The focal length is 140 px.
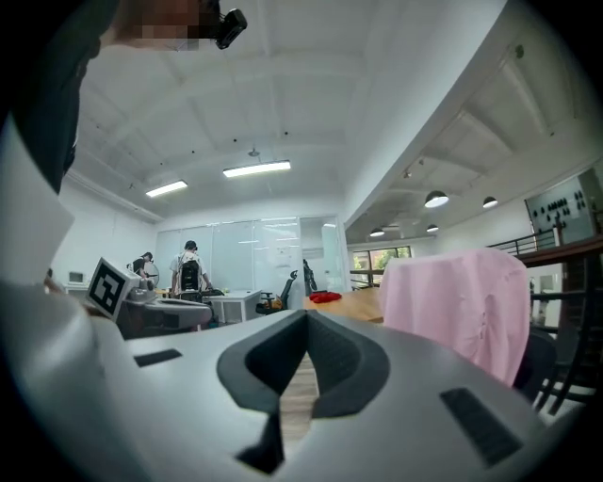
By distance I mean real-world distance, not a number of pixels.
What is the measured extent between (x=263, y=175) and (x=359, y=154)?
2617 millimetres

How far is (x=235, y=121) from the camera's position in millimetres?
2135

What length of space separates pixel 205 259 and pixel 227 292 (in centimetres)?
128.8

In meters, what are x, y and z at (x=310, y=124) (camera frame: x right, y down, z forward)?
(0.081, -2.361, 2.426)

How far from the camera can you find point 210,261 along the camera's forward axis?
3164mm

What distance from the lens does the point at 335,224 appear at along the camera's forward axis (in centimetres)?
351.5

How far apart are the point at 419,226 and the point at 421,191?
1721 mm

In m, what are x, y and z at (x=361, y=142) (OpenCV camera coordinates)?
(0.961, -1.711, 2.107)

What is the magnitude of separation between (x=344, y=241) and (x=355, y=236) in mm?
2646

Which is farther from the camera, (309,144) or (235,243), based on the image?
(235,243)

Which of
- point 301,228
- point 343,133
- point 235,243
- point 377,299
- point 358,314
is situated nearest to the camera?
point 358,314

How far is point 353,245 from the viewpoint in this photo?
18.635 feet

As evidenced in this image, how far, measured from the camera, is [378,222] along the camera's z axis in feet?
19.42

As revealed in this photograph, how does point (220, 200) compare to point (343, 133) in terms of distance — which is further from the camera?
point (220, 200)

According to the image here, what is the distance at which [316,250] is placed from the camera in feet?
13.52

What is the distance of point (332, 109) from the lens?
2.10 meters

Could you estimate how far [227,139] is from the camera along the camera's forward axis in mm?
2479
